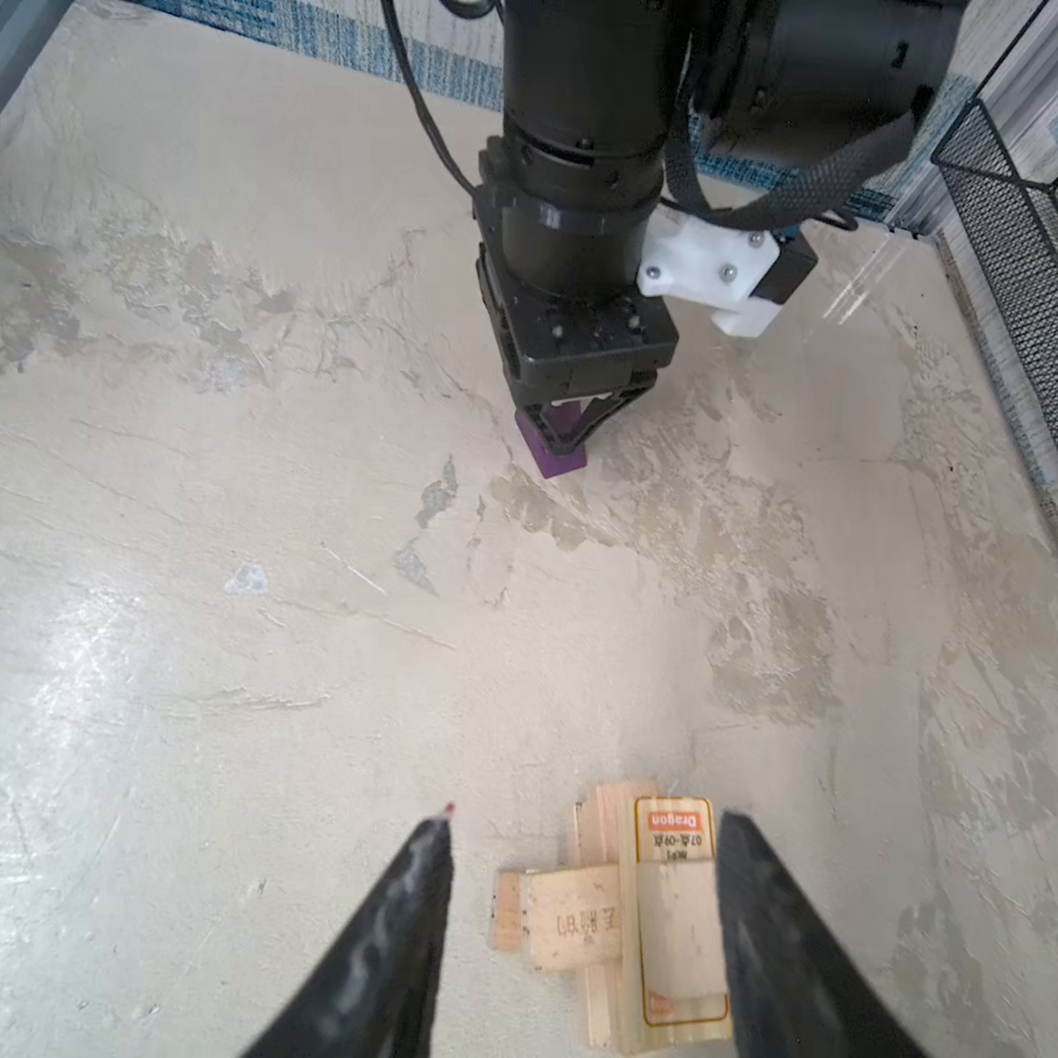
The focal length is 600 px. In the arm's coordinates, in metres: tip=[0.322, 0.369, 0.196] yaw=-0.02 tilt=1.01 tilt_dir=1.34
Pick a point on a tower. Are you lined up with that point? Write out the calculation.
Tower: at (673, 915)
Going straight down, the gripper lands at: (440, 872)
Gap right in the picture ≈ 0.058 m
Gap up in the picture ≈ -0.012 m
Picture right, in the arm's axes = (cos(yaw), sin(yaw)) = (cos(-0.02), sin(-0.02)) = (1.000, -0.020)
Picture up, in the arm's axes = (-sin(yaw), cos(yaw)) = (0.020, 1.000)
Move = gap right * picture right + gap up * picture up = 0.058 * (1.000, -0.020) + (-0.012) * (0.020, 1.000) = (0.058, -0.013) m
Goal = tip + move = (0.322, 0.369) + (0.058, -0.013) = (0.380, 0.356) m
Length of the move = sqrt(0.058^2 + (-0.013)^2) = 0.059 m
Lined up (within 0.02 m)? 0.059 >= 0.02, so no
